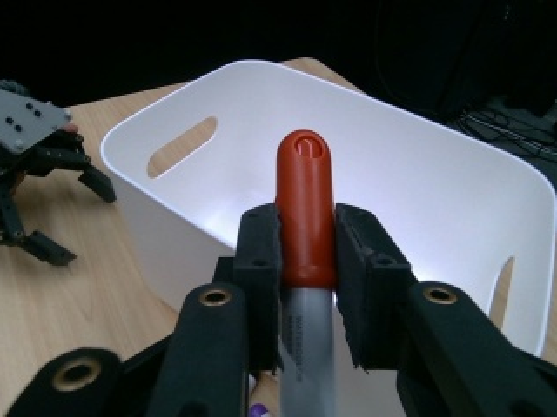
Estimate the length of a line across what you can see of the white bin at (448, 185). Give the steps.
Real span ≈ 25.8 cm
Opposite edges: (111, 170), (554, 228)
Span in pixels = √((554 - 111)² + (228 - 170)²) = 447 px
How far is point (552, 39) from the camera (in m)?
1.801
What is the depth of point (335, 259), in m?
0.098
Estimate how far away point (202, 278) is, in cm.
22.4
